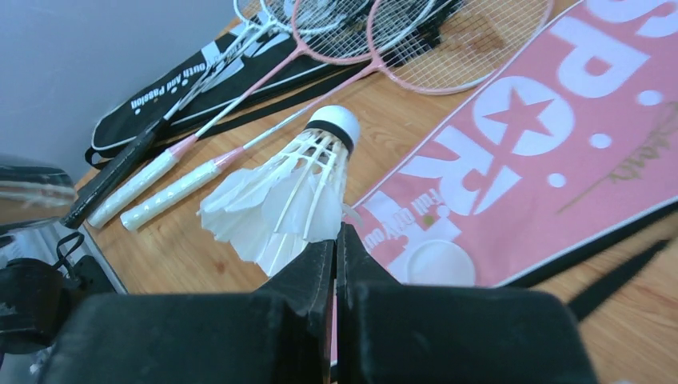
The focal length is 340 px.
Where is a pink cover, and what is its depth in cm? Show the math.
Position in the image: (542, 167)
Opposite edges: (483, 83), (615, 228)
Size in pixels = √((615 − 483)² + (228 − 83)²) = 196 px
True size ≈ 20.9 cm
Depth = focal length × true size ÷ size in pixels = 340 × 20.9 ÷ 196 = 36.3 cm
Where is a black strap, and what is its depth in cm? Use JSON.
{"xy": [328, 84], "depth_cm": 49.8}
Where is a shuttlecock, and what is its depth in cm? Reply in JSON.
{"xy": [272, 211], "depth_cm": 13.2}
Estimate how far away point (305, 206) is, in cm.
13.2
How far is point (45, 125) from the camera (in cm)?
56.0
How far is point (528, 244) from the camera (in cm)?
33.3
